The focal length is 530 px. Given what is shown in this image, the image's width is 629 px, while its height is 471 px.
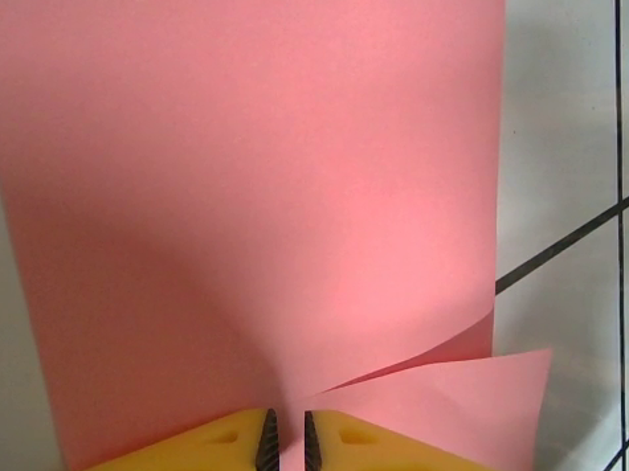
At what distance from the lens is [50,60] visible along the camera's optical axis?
65mm

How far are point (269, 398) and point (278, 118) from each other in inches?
1.96

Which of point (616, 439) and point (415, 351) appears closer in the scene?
point (415, 351)

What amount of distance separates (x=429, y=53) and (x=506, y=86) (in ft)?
0.102

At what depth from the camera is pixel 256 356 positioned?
3.59 inches

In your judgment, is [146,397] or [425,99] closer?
[146,397]

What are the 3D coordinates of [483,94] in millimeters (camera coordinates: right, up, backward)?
(40, 34, -128)

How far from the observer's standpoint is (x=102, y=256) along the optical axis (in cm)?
7.2

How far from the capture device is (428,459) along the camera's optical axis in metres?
0.072

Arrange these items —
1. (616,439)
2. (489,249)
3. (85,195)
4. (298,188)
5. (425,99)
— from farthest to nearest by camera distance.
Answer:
(616,439), (489,249), (425,99), (298,188), (85,195)

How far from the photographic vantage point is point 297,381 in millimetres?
98

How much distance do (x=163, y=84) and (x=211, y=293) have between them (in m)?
0.033

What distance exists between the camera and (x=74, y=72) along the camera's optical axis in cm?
6.7

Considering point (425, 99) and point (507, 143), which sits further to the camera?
point (507, 143)

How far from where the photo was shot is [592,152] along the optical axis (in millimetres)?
169

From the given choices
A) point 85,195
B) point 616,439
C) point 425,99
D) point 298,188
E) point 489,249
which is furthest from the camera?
point 616,439

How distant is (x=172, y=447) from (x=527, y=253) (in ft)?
0.369

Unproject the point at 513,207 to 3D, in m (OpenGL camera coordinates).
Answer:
(0.052, 0.007, -0.141)

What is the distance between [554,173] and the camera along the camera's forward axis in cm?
15.4

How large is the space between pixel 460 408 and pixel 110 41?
113mm

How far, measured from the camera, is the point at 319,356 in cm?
10.1

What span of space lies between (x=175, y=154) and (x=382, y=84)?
1.85 inches

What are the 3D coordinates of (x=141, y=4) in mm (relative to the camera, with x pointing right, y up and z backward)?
(-24, 32, -72)
